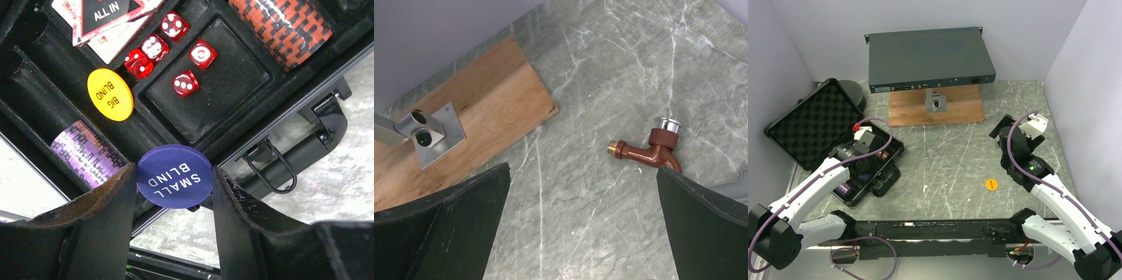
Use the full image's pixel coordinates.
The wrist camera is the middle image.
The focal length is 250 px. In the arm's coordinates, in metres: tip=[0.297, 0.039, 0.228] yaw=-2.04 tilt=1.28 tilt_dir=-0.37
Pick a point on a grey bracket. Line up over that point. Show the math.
Grey bracket: pixel (743, 185)
Going straight down, the gripper lands at: (638, 211)
Gap right in the picture: about 0.131 m
Gap up in the picture: about 0.026 m
Picture right, in the arm's axes = (cos(yaw), sin(yaw)) = (cos(-2.04), sin(-2.04)) = (-0.452, -0.892)
Picture up, in the arm's axes = (-sin(yaw), cos(yaw)) = (0.892, -0.452)
Move = gap right * picture right + gap up * picture up = 0.131 * (-0.452, -0.892) + 0.026 * (0.892, -0.452) = (-0.036, -0.129) m
New position = tip + move = (0.297, 0.039) + (-0.036, -0.129) = (0.261, -0.090) m
Distance to move = sqrt((-0.036)^2 + (-0.129)^2) = 0.134 m
Lined up to begin with (within 0.02 m)? 0.134 >= 0.02, so no
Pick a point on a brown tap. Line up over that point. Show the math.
Brown tap: pixel (649, 149)
Going straight down, the gripper lands at: (638, 211)
Gap right in the picture: about 0.023 m
Gap up in the picture: about 0.079 m
Picture right, in the arm's axes = (cos(yaw), sin(yaw)) = (cos(-2.04), sin(-2.04)) = (-0.452, -0.892)
Picture up, in the arm's axes = (-sin(yaw), cos(yaw)) = (0.892, -0.452)
Move = gap right * picture right + gap up * picture up = 0.023 * (-0.452, -0.892) + 0.079 * (0.892, -0.452) = (0.060, -0.056) m
New position = tip + move = (0.297, 0.039) + (0.060, -0.056) = (0.357, -0.017) m
Distance to move = sqrt(0.060^2 + (-0.056)^2) = 0.082 m
Lined up to begin with (within 0.02 m)? 0.082 >= 0.02, so no
